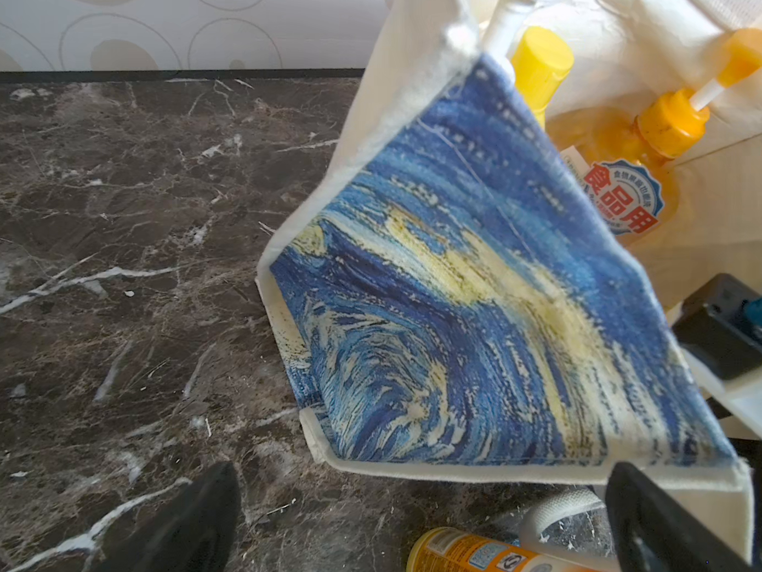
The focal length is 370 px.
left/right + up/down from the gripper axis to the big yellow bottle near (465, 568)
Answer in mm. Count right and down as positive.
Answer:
23, 131
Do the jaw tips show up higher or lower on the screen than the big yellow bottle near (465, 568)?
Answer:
Higher.
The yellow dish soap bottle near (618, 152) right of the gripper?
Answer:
Yes.
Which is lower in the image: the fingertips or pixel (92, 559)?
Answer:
Pixel (92, 559).
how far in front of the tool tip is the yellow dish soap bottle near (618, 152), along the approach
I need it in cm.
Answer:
18.9
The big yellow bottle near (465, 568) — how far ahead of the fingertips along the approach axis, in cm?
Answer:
4.6
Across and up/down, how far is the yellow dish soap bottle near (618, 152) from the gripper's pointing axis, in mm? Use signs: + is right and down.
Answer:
130, -45
